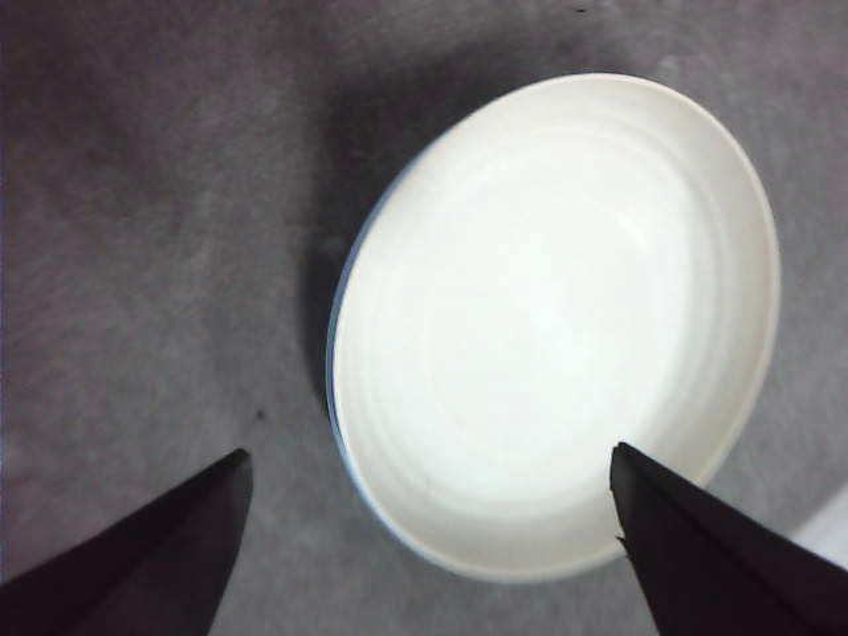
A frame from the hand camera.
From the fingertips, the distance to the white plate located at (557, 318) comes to 0.150 meters.
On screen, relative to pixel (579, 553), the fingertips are higher.
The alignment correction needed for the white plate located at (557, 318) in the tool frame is 0.052 meters to the right and 0.020 meters down.
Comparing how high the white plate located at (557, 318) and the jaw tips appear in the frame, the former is higher.
